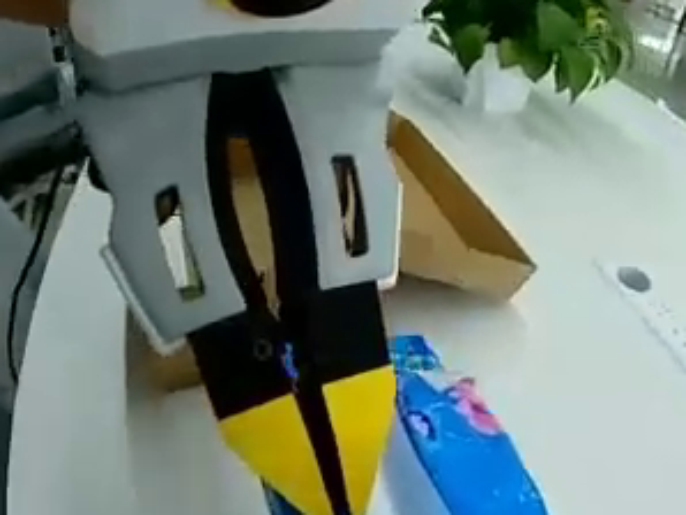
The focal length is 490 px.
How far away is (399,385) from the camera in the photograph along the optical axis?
168mm

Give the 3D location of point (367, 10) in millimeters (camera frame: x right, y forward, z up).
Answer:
(2, 95, 53)

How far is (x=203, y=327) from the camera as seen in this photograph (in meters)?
0.11

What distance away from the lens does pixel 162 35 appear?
0.08 m

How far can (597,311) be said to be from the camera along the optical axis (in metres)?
0.40

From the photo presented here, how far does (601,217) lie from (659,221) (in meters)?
0.09

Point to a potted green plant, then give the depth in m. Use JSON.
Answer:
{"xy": [528, 8], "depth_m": 0.603}

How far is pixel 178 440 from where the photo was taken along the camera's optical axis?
30.7 centimetres

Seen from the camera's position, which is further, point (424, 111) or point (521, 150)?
point (424, 111)

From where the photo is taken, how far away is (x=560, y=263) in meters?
0.45

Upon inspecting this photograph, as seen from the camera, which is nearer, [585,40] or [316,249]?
[316,249]

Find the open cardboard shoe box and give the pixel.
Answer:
[452, 240]

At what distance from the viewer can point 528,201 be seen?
1.786ft

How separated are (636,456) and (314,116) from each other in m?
0.32

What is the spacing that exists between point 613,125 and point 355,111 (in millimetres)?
853

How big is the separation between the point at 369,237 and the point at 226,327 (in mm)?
42

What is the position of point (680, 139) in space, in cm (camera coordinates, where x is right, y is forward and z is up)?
(65.0, 78.4, 26.9)

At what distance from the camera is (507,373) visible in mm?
344

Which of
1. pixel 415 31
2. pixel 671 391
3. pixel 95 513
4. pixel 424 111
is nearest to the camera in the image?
pixel 95 513
